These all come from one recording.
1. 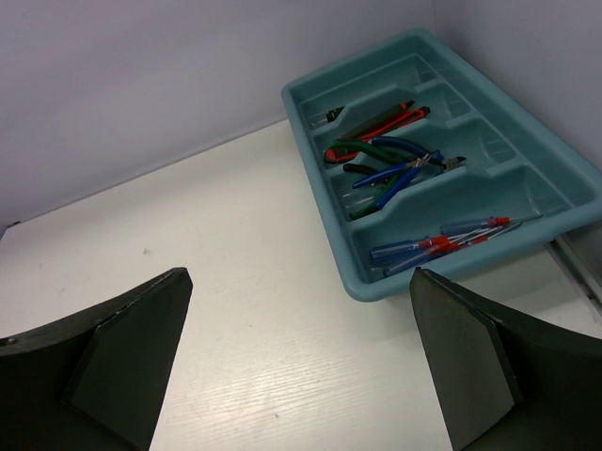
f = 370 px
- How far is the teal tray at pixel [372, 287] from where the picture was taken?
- approx. 39.3 centimeters
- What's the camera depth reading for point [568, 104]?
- approx. 42.5 centimeters
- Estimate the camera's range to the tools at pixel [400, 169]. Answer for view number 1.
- approx. 54.4 centimeters
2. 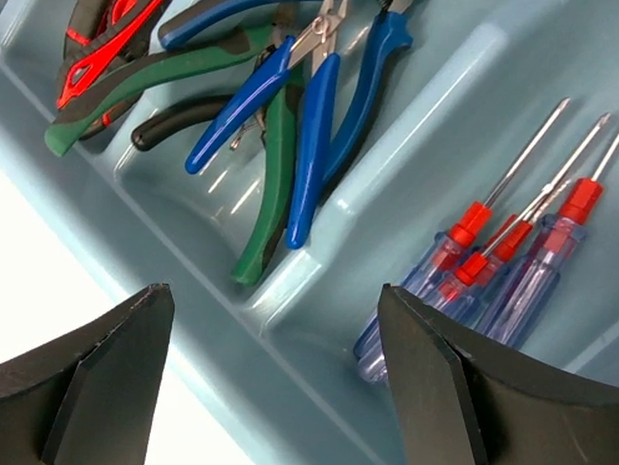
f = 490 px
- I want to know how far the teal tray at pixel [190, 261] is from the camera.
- approx. 25.6 centimeters
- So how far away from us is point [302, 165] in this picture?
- approx. 22.5 centimeters
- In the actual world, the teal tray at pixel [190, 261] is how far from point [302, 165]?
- approx. 8.1 centimeters
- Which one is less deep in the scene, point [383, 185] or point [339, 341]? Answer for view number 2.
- point [383, 185]
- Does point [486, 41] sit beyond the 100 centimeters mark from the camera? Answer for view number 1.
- no
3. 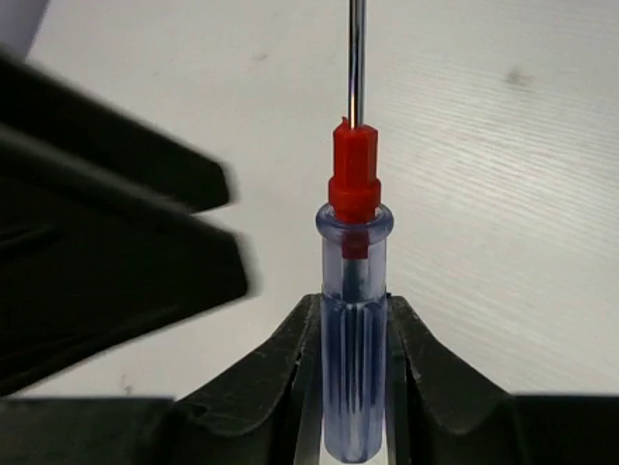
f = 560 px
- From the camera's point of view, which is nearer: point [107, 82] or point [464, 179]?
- point [464, 179]
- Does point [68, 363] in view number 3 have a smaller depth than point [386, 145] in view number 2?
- yes
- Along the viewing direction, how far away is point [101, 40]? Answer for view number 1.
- approx. 69.9 centimeters
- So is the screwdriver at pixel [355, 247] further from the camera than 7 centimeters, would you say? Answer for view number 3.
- yes
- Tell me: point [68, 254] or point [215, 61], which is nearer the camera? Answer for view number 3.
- point [68, 254]
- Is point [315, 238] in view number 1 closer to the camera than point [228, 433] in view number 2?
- no
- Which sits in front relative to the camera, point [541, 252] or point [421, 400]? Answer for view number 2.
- point [421, 400]
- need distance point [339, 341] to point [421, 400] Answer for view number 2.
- approx. 16.2 centimeters
